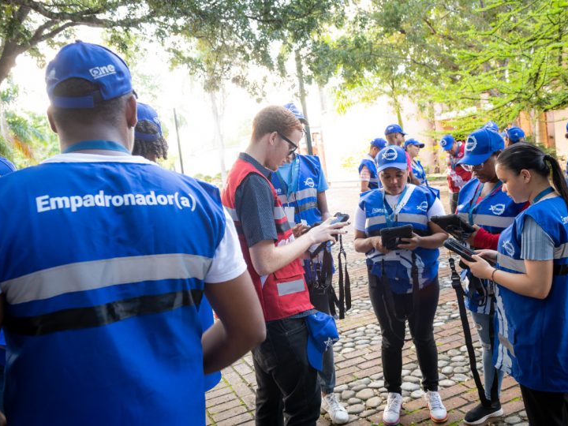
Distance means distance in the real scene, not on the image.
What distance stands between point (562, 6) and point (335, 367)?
5779 mm

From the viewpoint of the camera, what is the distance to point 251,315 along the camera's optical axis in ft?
5.39

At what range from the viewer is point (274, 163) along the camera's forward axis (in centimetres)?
281

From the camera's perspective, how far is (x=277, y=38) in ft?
29.4

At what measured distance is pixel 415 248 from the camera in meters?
3.67

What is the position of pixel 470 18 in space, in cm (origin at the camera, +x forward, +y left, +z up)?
(1436, -560, 583)

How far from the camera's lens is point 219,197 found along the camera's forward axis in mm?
1635

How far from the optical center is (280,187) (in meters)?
4.03

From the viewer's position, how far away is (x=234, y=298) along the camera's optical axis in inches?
63.1

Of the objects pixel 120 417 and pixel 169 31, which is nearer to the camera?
pixel 120 417

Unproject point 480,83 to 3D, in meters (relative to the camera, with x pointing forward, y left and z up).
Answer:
(8.99, -3.70, 2.44)

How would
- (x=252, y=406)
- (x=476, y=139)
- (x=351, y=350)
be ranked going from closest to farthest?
(x=476, y=139) → (x=252, y=406) → (x=351, y=350)

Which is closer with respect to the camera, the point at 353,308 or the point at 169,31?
the point at 353,308

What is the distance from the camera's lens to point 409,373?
4.39 metres

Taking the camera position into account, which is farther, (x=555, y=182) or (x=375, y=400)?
(x=375, y=400)

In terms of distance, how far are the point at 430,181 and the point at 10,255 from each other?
21.9 m

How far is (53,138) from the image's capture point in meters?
50.4

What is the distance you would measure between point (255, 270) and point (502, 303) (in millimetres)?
1500

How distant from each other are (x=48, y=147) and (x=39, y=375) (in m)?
54.3

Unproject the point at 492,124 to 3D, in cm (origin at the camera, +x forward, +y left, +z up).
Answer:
(521, -227, 97)

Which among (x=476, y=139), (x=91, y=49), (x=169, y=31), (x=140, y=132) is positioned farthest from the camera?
(x=169, y=31)

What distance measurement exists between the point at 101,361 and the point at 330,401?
2.95 m

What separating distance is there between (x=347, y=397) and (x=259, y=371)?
60.2 inches
